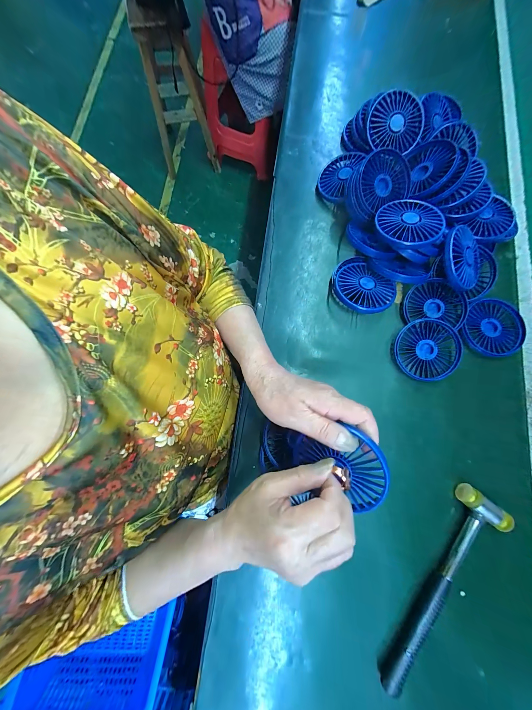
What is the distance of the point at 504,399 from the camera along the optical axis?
13.16 inches

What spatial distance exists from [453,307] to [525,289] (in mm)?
140

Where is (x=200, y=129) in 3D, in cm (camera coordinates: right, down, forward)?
(-28.0, -96.6, 98.9)

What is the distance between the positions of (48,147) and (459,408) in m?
0.501

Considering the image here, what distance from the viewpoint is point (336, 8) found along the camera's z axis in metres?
0.477

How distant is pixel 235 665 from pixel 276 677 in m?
0.048

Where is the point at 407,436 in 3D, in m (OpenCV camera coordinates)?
(0.198, 0.114, 0.323)

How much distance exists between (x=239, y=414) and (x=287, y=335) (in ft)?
0.458

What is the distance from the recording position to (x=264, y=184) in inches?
47.03

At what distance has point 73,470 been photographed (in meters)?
0.157

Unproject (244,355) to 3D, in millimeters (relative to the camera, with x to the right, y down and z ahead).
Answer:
(-23, 0, 249)

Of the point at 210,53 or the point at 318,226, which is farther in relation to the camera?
the point at 210,53

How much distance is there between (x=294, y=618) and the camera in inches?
10.89

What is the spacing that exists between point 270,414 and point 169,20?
1.094 m

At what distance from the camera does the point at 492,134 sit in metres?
0.606

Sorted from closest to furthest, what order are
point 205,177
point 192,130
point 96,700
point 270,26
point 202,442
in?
point 202,442 → point 96,700 → point 270,26 → point 192,130 → point 205,177

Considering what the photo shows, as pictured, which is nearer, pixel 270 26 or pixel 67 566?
pixel 67 566

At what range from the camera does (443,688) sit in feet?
0.874

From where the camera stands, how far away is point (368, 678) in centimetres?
25.8

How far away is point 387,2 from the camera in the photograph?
527 millimetres

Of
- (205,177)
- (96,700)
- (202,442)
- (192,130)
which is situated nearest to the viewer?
(202,442)

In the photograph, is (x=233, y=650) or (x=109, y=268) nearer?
(x=109, y=268)

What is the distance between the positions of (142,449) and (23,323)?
124 mm
